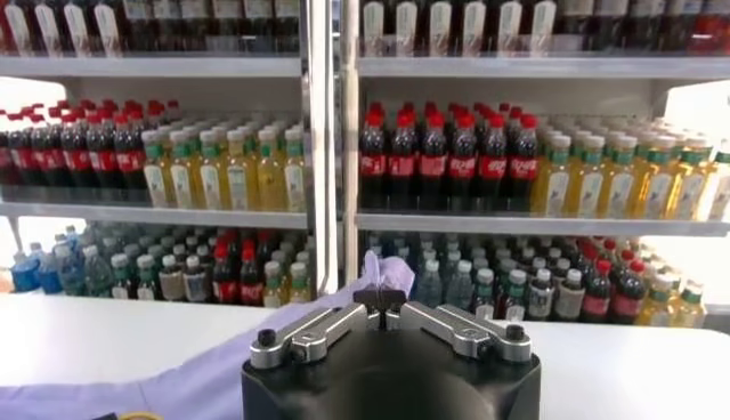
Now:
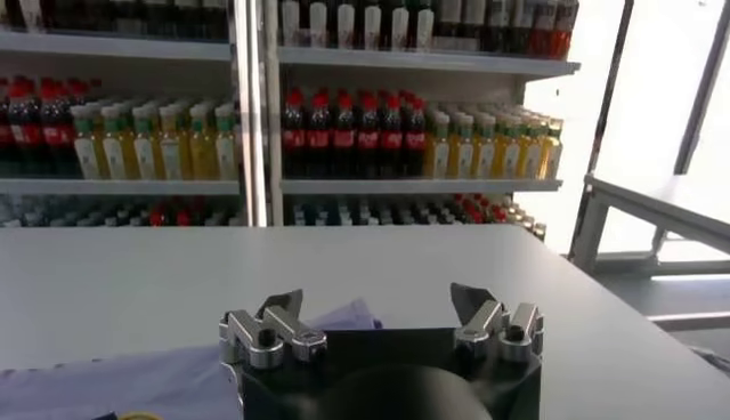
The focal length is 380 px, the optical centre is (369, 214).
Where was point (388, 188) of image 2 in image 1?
[486, 227]
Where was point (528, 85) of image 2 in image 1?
[673, 92]
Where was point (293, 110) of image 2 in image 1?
[373, 131]
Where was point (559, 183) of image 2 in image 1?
[727, 226]
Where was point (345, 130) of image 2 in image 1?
[434, 155]
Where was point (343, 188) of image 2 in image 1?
[430, 225]
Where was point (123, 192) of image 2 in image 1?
[188, 222]
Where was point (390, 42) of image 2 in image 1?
[495, 46]
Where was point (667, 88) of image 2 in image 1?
out of view
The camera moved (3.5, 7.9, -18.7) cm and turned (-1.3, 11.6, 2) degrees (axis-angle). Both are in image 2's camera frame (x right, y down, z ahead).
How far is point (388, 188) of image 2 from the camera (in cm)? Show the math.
Match in image 1: (486, 227)
Lens distortion: small
Corrected for the turn = (486, 227) rotated by (1.3, -11.6, -2) degrees = (406, 215)
Parallax in y = 215 - 188 = 27 px
Pixels from centre = 215 - 214 = 1 px
Depth = (focal length × move down - pixels from centre × move ahead) / parallax = (380 × 7.9 - 1 × (-18.7)) / 27 = (3002 - (-18.7)) / 27 = 3020.7 / 27 = 111.9 cm
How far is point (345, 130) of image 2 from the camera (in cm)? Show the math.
Match in image 1: (434, 155)
Lens distortion: small
Corrected for the turn = (434, 155) rotated by (1.3, -11.6, -2) degrees = (354, 146)
Parallax in y = 146 - 130 = 16 px
Pixels from centre = 146 - 214 = -68 px
Depth = (focal length × move down - pixels from centre × move ahead) / parallax = (380 × 7.9 - (-68) × (-18.7)) / 16 = (3002 - 1271.6) / 16 = 1730.4 / 16 = 108.2 cm
